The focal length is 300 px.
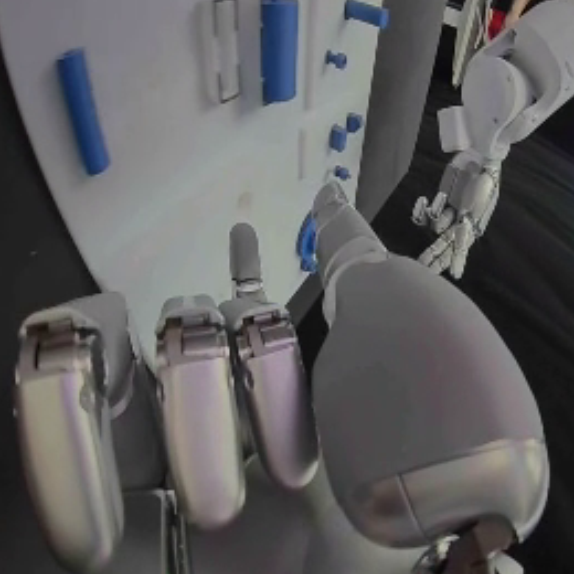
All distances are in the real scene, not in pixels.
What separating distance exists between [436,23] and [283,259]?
0.565m

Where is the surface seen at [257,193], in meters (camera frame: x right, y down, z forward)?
(-0.029, -0.070, 0.275)

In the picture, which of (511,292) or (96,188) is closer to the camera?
(96,188)

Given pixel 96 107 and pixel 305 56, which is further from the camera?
pixel 305 56

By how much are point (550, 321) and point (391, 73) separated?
3.563 ft

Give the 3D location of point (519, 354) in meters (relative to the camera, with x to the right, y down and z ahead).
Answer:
(0.814, 0.206, 0.834)

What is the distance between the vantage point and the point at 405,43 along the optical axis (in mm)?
414

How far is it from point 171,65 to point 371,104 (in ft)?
1.147

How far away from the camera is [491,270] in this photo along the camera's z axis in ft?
3.454

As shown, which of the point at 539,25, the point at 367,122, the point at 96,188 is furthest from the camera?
the point at 367,122

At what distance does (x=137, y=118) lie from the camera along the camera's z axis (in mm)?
152

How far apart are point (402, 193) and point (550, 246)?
33.10 inches

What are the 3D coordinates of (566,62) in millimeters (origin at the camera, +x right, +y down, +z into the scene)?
(326, -215, 209)

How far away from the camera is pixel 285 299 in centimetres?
42.9

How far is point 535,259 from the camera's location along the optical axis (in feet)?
3.552

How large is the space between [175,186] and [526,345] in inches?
46.14

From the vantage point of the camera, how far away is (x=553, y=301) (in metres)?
0.944

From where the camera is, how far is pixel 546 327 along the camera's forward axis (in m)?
0.879

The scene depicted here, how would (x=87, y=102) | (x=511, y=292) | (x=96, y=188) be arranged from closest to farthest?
(x=87, y=102) < (x=96, y=188) < (x=511, y=292)

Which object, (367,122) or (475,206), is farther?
(367,122)

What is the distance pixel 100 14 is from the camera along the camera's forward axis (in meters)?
0.108

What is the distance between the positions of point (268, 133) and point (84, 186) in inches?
6.23

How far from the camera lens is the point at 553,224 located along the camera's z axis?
122.9 cm
